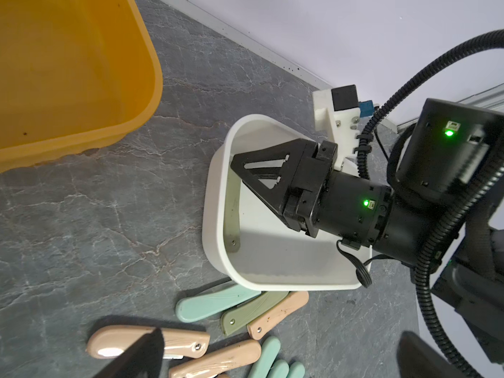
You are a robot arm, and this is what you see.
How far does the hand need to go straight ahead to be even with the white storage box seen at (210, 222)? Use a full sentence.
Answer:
For the fingertips to be even with the white storage box seen at (210, 222), the arm must advance 13.3 cm.
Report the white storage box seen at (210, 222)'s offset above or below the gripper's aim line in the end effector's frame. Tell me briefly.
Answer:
Move the gripper 2.2 cm down.
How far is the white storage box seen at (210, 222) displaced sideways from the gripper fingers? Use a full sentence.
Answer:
Laterally, the white storage box seen at (210, 222) lies away from the gripper tips by 5.7 cm to the left.
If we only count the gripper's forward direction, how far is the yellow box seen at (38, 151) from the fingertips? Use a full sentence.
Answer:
Moving straight along its axis, the tool tip reaches the level of the yellow box seen at (38, 151) after 7.3 cm.
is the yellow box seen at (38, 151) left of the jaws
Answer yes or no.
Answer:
Yes.
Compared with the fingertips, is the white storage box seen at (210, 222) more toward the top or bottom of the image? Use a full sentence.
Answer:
The white storage box seen at (210, 222) is closer to the top edge than the fingertips.
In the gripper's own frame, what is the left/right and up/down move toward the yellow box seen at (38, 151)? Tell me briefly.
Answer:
It's 13.2 cm to the left and 5.5 cm up.
